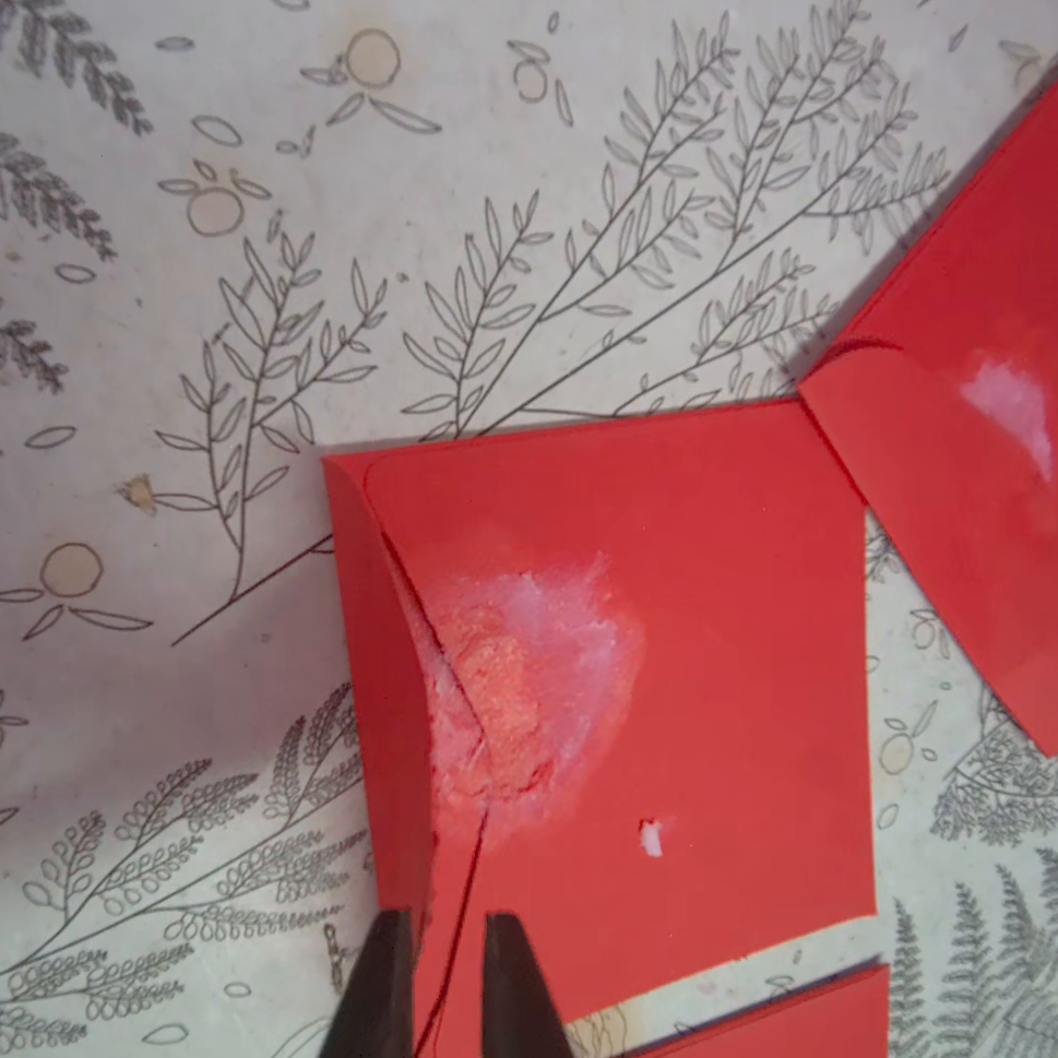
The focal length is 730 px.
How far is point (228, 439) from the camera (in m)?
0.115
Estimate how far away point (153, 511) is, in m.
0.114
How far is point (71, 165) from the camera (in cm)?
10.4
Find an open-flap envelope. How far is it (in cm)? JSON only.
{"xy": [606, 587], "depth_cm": 13.6}
